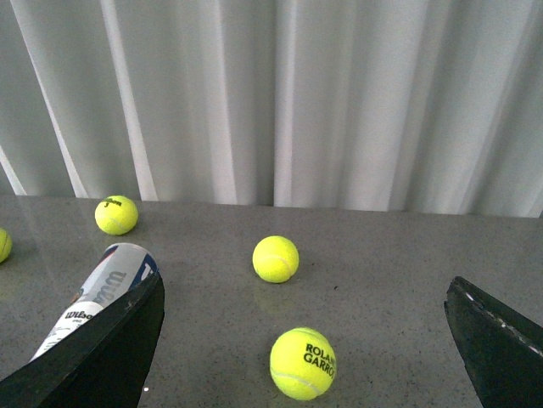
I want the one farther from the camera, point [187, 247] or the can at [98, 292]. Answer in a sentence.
As for point [187, 247] and the can at [98, 292], the farther away is point [187, 247].

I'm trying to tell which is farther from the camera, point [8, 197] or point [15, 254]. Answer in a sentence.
Comparing point [8, 197] with point [15, 254], the object at greater depth is point [8, 197].

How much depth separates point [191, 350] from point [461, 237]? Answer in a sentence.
The depth of point [461, 237] exceeds that of point [191, 350] by 212mm.

